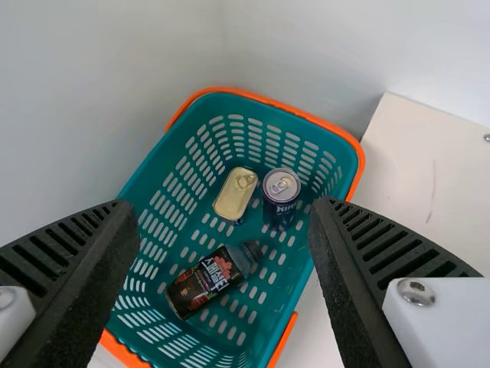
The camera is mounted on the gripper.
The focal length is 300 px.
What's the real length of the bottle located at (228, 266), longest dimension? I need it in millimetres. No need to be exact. Maybe 167 millimeters.
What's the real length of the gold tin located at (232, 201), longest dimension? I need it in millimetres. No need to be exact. Maybe 99 millimeters.
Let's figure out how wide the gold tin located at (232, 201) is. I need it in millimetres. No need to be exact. I'd estimate 54 millimeters.
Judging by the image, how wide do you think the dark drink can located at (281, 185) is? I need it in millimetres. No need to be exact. 48 millimeters, roughly.
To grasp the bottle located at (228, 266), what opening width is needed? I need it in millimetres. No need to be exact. 62 millimeters or so.
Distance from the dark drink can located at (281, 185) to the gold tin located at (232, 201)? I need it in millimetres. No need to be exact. The distance is about 131 millimeters.
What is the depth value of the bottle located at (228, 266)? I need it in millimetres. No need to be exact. The camera is 470 millimeters from the bottle located at (228, 266).
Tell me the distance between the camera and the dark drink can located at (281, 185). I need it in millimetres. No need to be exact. Around 434 millimeters.
